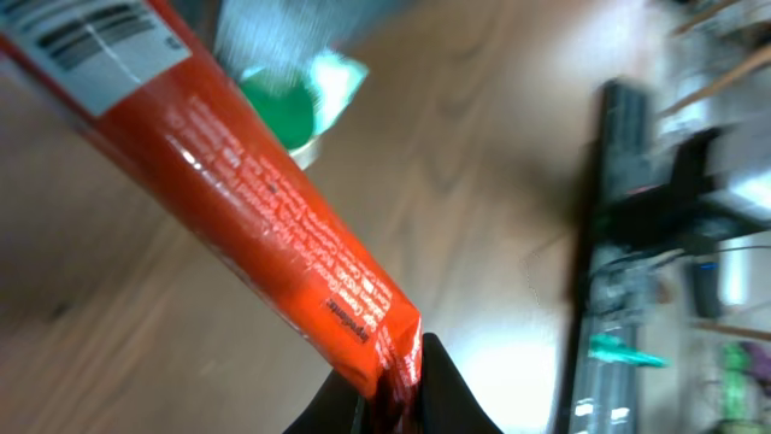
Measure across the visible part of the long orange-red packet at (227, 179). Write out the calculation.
Physical size ~ 1.9 cm
Edges: (184, 222), (272, 136)
Size in the image = sqrt((272 - 184)**2 + (222 - 136)**2) = 123 px
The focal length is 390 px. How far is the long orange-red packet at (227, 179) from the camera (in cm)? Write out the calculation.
Distance from the camera = focal length * physical size / size in the image = 390 * 1.9 / 123 = 6.0 cm
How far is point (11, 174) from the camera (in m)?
0.337
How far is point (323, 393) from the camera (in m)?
0.066
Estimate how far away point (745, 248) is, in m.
1.592
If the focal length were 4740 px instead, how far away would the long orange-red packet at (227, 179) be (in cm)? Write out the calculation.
Distance from the camera = focal length * physical size / size in the image = 4740 * 1.9 / 123 = 73.2 cm
